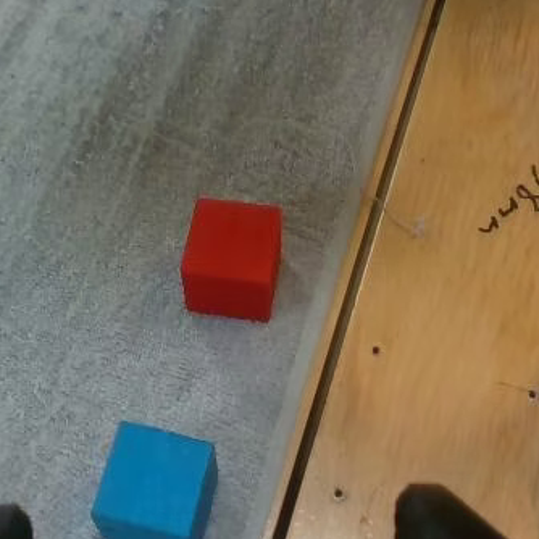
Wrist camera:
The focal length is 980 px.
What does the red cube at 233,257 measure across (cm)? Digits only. 4.2
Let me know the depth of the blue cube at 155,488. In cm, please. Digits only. 38.1
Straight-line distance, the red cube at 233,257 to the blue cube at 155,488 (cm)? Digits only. 10.8
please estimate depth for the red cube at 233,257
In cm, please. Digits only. 43.0
